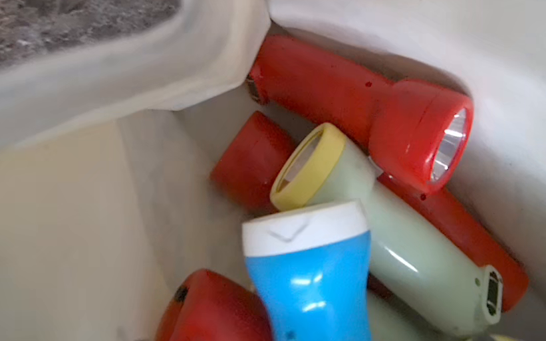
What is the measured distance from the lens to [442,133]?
0.605 ft

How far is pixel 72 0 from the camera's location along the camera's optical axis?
274 mm

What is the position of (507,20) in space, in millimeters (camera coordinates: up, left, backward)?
(49, -81, -144)

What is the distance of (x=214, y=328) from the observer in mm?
179

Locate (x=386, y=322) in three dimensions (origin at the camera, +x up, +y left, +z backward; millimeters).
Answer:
(-70, -59, -233)

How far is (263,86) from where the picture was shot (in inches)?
9.69

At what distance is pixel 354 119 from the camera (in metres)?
0.209

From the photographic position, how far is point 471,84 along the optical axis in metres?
0.186

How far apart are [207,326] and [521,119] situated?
148 mm

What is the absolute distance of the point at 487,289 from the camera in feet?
0.722

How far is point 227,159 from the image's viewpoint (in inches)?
9.64

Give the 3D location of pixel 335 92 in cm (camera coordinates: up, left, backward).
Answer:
(3.7, -3.2, -21.6)

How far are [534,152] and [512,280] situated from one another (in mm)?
84

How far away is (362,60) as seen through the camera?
226mm

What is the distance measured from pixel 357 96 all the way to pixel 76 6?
0.604ft
